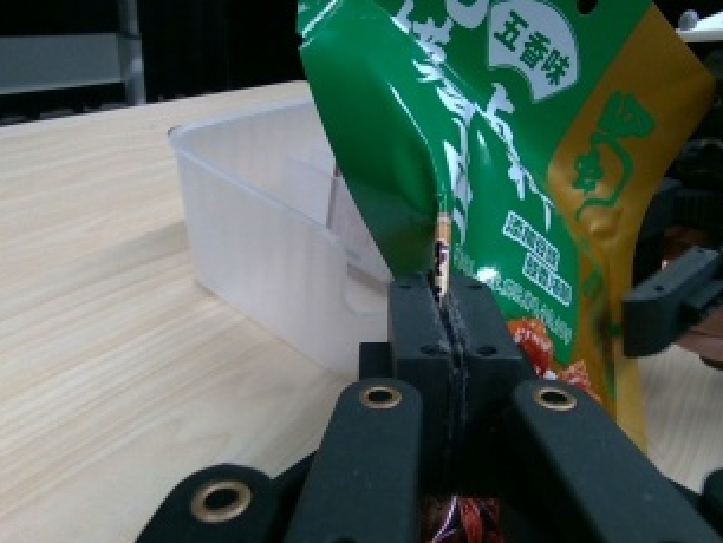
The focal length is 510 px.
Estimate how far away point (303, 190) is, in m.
0.336
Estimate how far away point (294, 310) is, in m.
0.258
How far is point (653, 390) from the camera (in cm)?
31.3
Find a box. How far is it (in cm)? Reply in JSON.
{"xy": [287, 260], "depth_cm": 24.1}
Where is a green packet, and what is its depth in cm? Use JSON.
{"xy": [513, 109], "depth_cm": 16.1}
